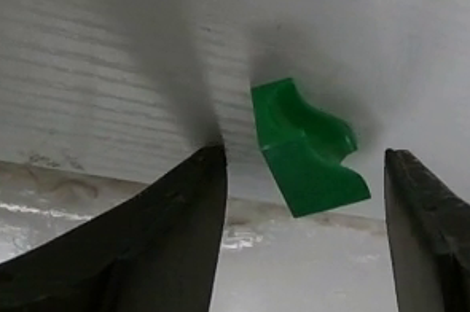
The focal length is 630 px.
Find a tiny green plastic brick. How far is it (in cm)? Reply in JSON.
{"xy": [305, 156], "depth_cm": 13.0}
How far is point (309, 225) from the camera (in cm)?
18.0
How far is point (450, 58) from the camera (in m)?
0.14
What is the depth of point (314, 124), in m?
0.14
